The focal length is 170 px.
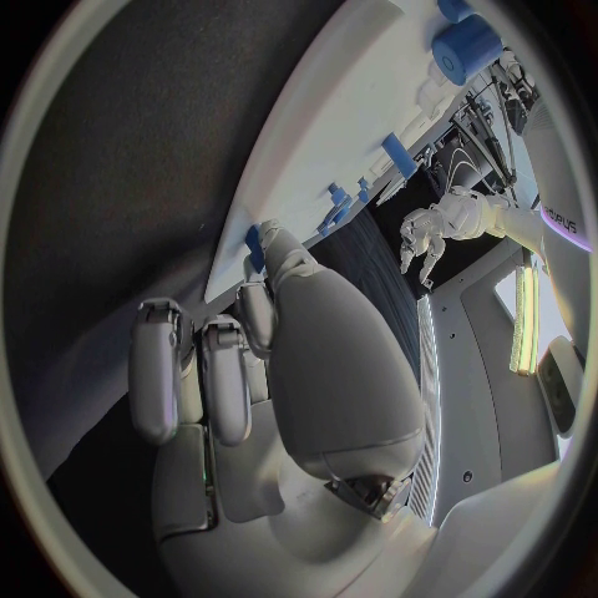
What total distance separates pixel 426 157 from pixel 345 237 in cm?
100.5

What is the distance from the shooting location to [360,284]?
1.340 m

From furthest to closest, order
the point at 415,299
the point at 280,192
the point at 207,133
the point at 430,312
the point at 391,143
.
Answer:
1. the point at 415,299
2. the point at 430,312
3. the point at 391,143
4. the point at 280,192
5. the point at 207,133

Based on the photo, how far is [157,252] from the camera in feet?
0.229

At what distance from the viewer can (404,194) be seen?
6.683 feet

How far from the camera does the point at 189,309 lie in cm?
15.8

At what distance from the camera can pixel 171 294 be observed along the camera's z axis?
4.24 inches

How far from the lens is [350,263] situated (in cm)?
136.1

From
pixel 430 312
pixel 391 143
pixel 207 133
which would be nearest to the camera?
pixel 207 133

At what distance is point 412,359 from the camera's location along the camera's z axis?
161.9 centimetres

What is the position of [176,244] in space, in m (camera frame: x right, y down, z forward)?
(-0.067, -0.024, 0.079)

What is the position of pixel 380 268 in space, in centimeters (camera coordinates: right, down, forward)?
(100.7, -28.5, 181.1)

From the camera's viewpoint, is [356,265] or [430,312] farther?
[430,312]

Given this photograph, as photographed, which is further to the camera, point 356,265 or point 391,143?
point 356,265

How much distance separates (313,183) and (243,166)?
50mm

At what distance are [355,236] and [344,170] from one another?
1.712 m

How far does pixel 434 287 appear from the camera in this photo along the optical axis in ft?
7.340

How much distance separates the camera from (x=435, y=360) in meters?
1.513

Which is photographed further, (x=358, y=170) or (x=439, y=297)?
(x=439, y=297)

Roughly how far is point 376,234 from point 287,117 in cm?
256.5

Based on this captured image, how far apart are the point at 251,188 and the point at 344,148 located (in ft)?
0.208

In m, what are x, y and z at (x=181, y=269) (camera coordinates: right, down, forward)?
(-0.078, -0.016, 0.100)

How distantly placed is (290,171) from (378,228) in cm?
277.7
